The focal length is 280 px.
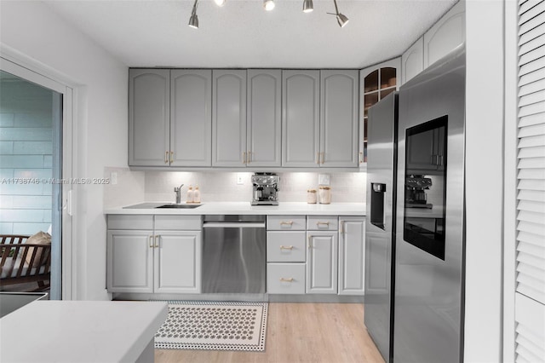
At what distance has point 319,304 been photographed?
2727 millimetres

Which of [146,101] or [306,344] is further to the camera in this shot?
[146,101]

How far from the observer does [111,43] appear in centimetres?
249

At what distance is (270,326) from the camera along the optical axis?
90.3 inches

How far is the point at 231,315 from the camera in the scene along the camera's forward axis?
2.46m

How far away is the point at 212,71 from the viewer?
3025 mm

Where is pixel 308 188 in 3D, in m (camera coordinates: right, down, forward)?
(0.43, 0.09, 3.32)

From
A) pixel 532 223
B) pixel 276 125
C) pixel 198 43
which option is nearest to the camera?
pixel 532 223

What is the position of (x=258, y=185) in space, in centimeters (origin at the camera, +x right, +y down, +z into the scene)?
(-16, 4, 317)

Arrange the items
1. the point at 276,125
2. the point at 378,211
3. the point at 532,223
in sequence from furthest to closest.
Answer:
the point at 276,125 > the point at 378,211 > the point at 532,223

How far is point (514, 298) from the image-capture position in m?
0.61

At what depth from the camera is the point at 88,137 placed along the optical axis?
2379 mm

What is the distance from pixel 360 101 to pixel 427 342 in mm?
2356

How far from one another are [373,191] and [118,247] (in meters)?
2.39

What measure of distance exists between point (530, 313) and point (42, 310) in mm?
1027

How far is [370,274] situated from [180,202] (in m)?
2.23

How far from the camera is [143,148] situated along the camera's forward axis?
9.95 feet

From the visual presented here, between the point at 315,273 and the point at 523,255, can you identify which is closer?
the point at 523,255

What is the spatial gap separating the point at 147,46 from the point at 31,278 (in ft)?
6.83

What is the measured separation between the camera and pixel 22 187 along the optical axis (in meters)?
1.84

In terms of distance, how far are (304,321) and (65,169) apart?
2352 millimetres

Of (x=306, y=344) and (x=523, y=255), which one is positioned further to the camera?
(x=306, y=344)

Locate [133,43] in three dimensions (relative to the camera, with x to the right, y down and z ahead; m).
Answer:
(-1.25, -1.24, 2.50)
